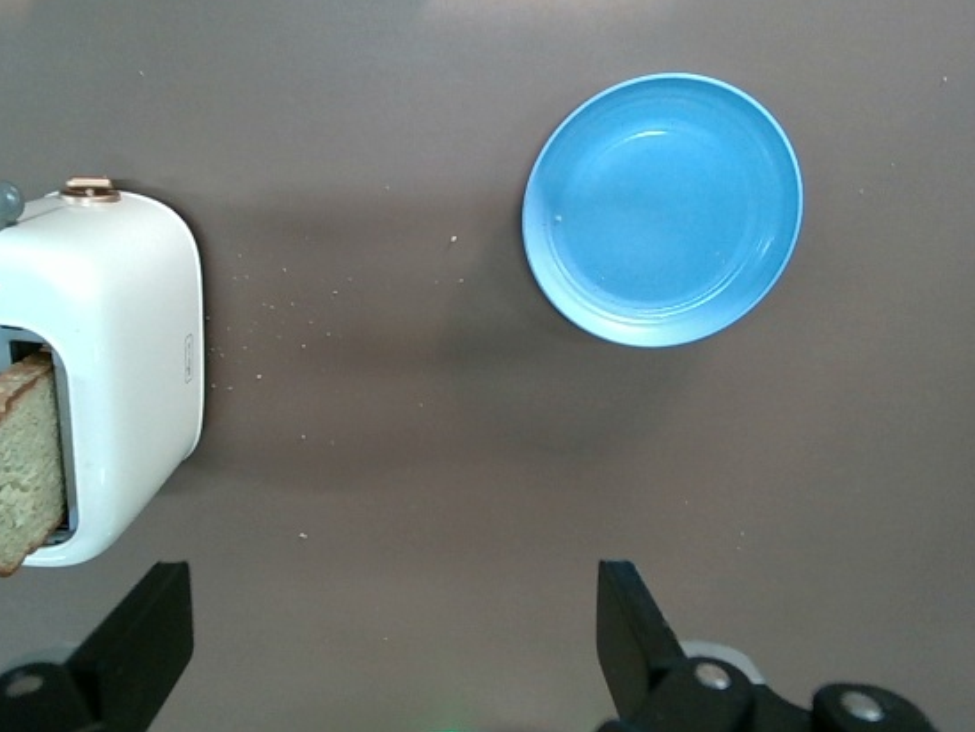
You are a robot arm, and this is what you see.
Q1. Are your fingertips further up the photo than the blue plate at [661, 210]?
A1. No.

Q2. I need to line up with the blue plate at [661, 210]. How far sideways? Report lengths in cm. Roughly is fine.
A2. Best guess: 17 centimeters to the right.

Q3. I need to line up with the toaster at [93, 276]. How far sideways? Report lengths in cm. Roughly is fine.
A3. Best guess: 19 centimeters to the left.

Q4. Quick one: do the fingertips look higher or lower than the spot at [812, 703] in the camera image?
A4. The fingertips are higher in the camera image.

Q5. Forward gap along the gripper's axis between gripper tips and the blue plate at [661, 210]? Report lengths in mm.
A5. Approx. 358 millimeters.

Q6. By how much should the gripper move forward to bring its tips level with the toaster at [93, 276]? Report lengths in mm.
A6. That'd be 239 millimeters.

